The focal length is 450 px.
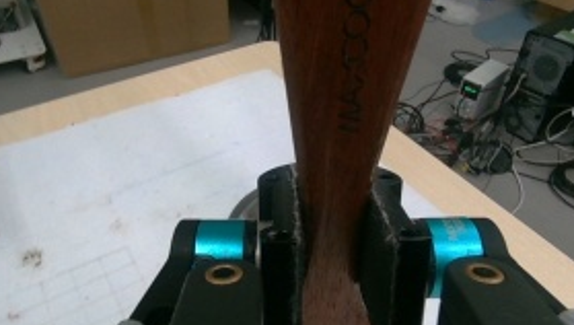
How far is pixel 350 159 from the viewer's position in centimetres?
7.9

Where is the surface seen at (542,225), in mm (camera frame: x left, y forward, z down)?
(-737, 1290, 182)

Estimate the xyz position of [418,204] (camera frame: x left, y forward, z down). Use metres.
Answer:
(-0.125, 0.424, 0.040)

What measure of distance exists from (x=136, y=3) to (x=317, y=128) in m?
1.907

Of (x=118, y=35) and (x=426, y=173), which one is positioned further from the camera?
(x=118, y=35)

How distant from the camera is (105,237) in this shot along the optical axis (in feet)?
1.275

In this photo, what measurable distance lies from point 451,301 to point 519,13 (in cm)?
279.2

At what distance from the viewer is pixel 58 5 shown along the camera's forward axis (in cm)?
165.2

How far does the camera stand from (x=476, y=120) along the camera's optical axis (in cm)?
160.6

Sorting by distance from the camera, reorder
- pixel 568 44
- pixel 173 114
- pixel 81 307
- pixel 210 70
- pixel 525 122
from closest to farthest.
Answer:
pixel 81 307
pixel 173 114
pixel 210 70
pixel 568 44
pixel 525 122

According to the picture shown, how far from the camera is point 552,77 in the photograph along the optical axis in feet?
4.643

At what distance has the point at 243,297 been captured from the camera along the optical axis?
0.201 ft

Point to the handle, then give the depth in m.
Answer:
(352, 54), 0.065 m

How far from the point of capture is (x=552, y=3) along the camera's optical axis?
225.5cm

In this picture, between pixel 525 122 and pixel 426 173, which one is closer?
pixel 426 173

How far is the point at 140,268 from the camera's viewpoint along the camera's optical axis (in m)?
0.364

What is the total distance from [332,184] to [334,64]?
24 millimetres

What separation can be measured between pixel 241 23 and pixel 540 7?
5.058 ft
